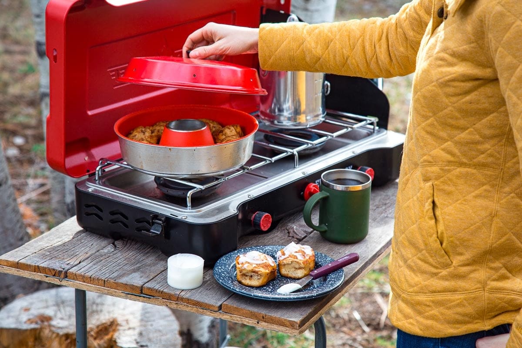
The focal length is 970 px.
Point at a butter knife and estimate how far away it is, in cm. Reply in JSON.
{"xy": [319, 273], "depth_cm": 155.9}
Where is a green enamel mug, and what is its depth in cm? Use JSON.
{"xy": [341, 206], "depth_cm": 171.6}
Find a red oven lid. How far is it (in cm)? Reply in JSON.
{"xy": [193, 75], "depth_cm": 159.3}
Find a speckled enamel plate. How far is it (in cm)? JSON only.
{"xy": [279, 280], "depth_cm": 156.7}
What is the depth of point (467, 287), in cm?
142.0
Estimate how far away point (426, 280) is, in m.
1.435
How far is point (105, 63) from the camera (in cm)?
174.7
